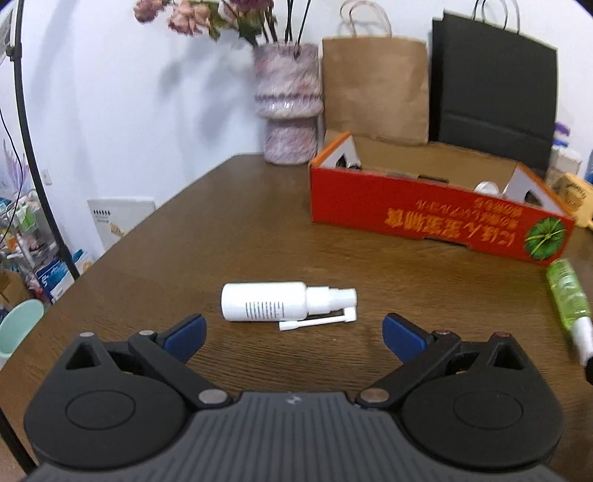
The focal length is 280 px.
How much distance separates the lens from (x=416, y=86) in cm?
41.8

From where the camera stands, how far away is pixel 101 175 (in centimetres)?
83.7

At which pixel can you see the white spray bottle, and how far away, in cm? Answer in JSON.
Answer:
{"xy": [274, 305], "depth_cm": 19.4}

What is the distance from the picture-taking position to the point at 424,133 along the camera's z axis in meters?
0.45

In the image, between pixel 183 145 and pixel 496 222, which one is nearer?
pixel 496 222

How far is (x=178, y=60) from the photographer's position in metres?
0.55

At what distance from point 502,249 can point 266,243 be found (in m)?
0.27

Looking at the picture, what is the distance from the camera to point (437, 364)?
0.07 metres

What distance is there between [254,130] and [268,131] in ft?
0.42

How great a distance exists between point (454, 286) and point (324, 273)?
0.412 feet

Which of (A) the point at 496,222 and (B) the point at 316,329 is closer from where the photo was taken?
(B) the point at 316,329

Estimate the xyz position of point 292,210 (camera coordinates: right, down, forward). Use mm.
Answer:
(-3, -49, 363)

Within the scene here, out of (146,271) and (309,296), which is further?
(146,271)

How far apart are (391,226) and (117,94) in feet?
2.88

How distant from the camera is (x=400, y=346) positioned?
11.3 centimetres

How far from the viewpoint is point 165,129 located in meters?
0.68

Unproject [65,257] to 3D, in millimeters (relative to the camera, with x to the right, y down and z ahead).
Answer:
(-629, 26, 566)

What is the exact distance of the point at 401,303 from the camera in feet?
0.71
